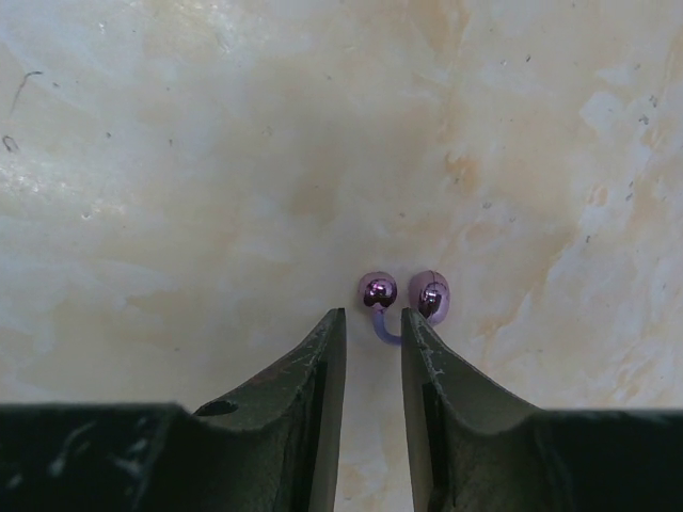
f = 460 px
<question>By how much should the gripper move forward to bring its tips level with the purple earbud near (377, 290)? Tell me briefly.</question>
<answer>10 mm from the fingertips.</answer>
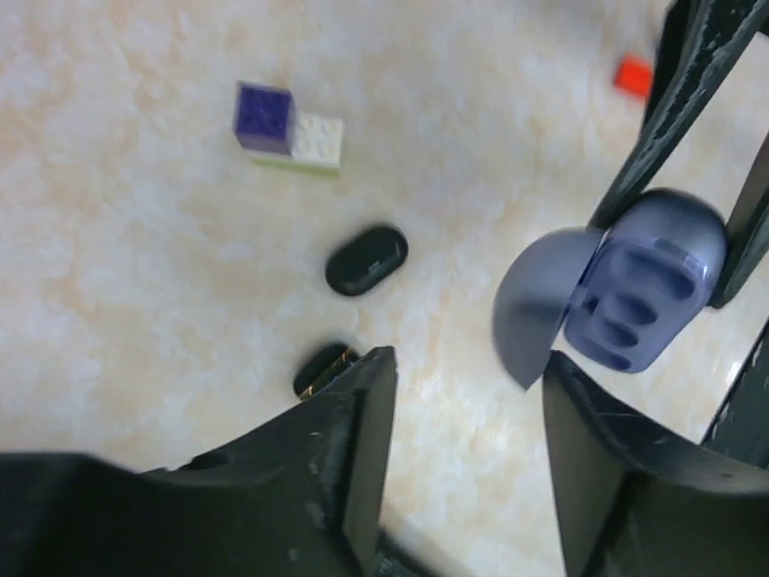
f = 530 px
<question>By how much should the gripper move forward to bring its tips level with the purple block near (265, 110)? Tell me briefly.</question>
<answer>217 mm from the fingertips.</answer>
